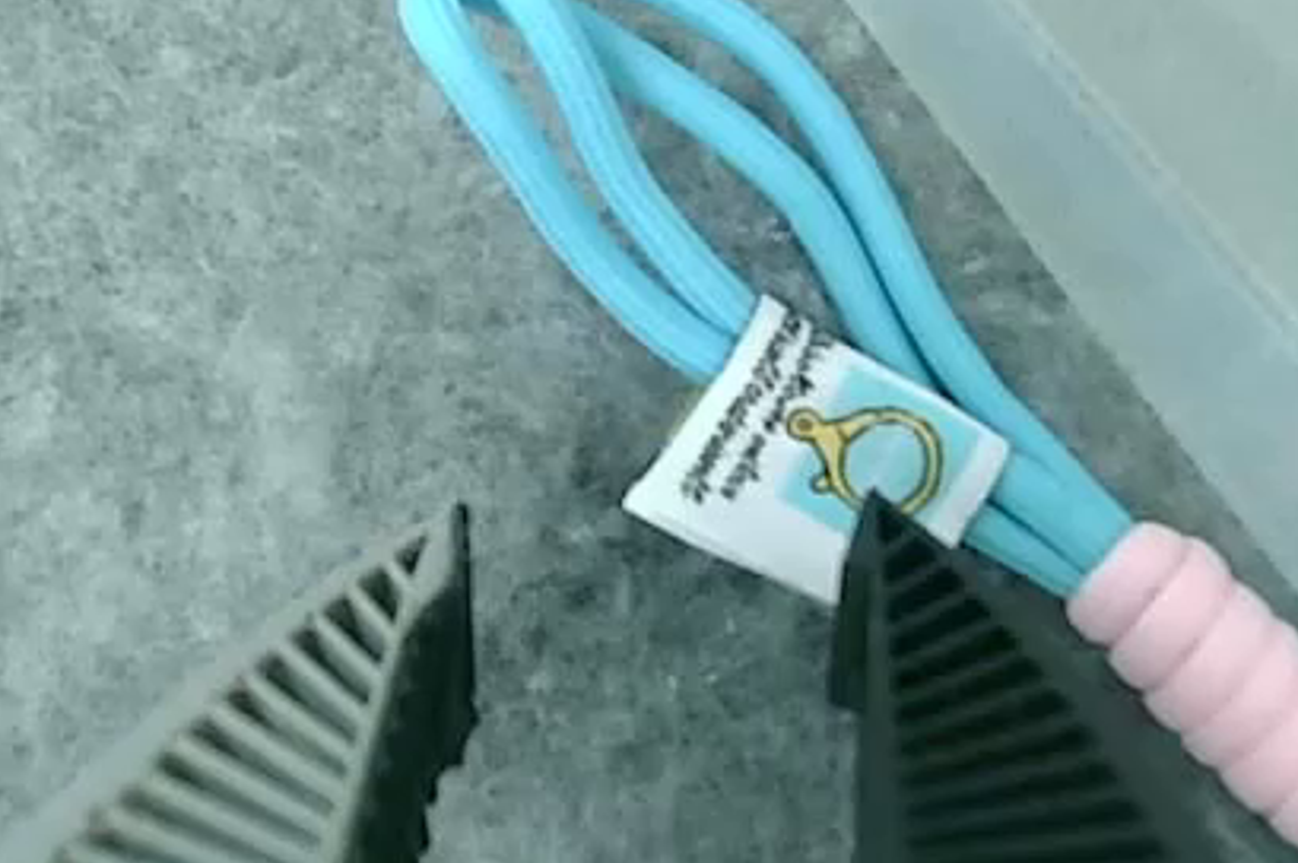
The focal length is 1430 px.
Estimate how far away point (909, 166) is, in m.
0.162
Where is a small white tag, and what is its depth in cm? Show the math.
Location: (801, 426)
Endpoints: (762, 571), (883, 366)
Size in the image = √((883 - 762)² + (571 - 366)²) = 238 px
True size ≈ 2.5 cm
Distance from the camera = focal length · true size / size in the image = 1430 · 2.5 / 238 = 15.0 cm
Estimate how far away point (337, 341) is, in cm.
16.0
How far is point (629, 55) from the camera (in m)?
0.158
